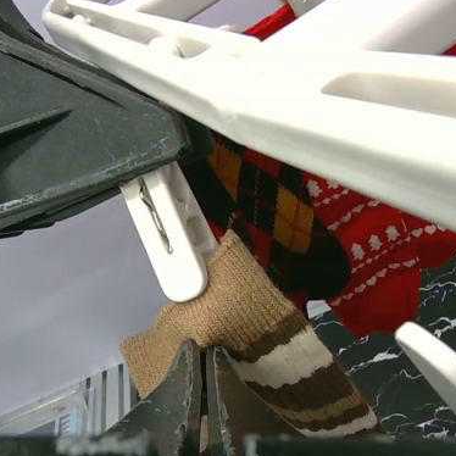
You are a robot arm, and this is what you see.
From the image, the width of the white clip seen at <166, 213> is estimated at 0.8 inches.
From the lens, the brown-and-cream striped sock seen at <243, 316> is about 5.4 inches away.
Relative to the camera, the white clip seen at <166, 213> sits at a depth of 5.3 inches.
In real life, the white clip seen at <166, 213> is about 1.4 inches long.
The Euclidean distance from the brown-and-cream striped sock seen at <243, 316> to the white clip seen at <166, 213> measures 1.4 inches.
